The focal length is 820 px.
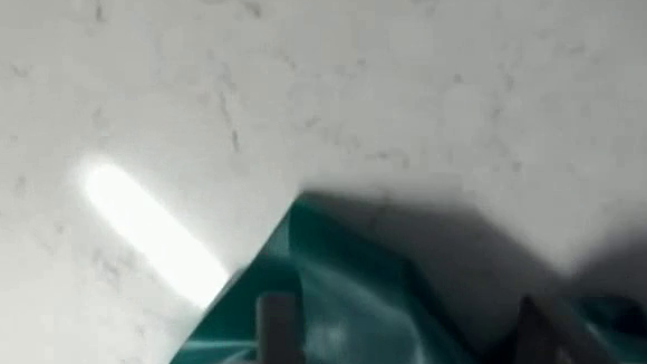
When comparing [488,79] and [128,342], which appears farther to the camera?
[128,342]

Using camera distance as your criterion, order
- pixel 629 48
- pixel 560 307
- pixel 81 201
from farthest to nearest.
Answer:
pixel 81 201
pixel 629 48
pixel 560 307

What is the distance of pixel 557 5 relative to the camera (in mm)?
196

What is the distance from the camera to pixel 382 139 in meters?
0.222

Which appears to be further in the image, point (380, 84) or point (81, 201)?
point (81, 201)

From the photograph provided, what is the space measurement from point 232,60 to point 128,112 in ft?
0.127

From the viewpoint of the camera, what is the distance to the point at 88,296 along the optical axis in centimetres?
27.9

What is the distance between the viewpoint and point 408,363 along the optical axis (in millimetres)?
223

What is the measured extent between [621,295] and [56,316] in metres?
0.188

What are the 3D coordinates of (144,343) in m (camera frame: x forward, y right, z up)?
(0.281, -0.063, -0.057)

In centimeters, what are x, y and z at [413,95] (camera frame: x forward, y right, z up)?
(21.5, 2.2, 2.2)

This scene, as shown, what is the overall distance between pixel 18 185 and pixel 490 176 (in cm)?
15.2

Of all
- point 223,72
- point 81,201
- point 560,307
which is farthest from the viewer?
point 81,201

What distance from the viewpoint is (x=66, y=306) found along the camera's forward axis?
0.284 metres

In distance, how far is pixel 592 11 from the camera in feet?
0.640

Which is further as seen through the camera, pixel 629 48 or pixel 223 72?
pixel 223 72

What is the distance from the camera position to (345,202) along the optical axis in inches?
9.18

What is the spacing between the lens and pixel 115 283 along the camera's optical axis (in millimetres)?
272

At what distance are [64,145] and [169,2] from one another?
0.203ft

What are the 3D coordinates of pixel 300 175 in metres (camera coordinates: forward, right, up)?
(0.234, -0.007, 0.002)

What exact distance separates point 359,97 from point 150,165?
0.231 ft

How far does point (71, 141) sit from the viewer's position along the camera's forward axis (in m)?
0.251
